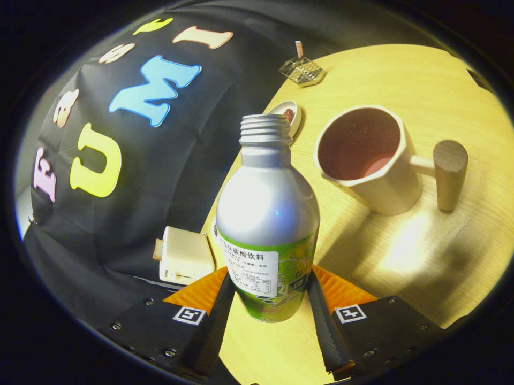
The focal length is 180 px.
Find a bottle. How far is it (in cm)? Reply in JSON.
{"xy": [267, 207], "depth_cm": 8.2}
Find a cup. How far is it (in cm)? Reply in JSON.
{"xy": [367, 159], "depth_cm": 18.1}
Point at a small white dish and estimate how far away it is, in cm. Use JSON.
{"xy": [288, 105], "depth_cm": 41.3}
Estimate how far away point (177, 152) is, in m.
0.583
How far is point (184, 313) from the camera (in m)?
0.064
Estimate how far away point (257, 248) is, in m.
0.085
